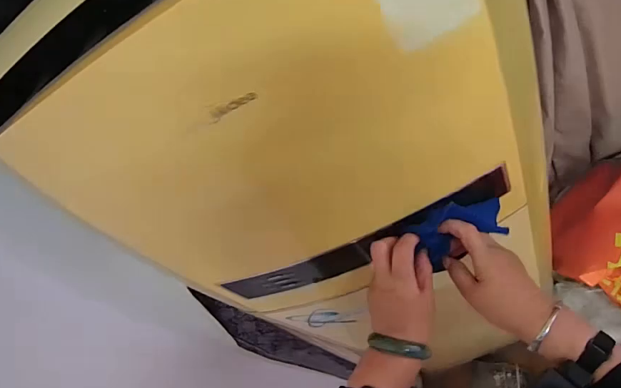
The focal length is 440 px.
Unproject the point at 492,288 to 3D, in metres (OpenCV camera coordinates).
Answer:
(0.179, 0.103, 0.415)

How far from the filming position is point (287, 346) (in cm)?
87.0

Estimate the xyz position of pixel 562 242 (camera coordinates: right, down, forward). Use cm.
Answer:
(52.2, 12.3, 81.9)

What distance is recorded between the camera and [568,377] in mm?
332

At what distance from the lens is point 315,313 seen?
2.079ft

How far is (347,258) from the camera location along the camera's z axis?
515mm

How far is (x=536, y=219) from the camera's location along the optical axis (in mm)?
629

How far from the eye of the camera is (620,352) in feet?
1.100

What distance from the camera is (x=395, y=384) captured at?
0.402m

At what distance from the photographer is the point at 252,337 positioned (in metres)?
0.807

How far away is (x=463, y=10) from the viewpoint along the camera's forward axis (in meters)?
0.261
